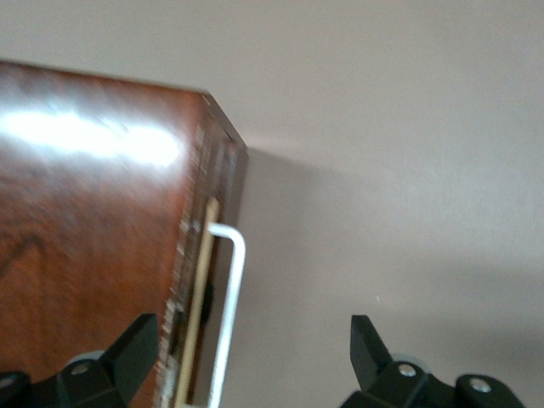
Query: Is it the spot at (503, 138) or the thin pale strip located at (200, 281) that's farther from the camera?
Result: The spot at (503, 138)
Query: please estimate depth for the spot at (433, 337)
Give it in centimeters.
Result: About 41.4 centimeters
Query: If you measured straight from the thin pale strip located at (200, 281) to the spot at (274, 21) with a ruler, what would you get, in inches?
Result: About 13.5 inches
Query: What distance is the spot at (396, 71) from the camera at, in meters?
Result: About 0.416 meters
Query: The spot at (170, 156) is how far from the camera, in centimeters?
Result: About 21.4 centimeters
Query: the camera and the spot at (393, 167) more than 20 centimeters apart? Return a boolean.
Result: True
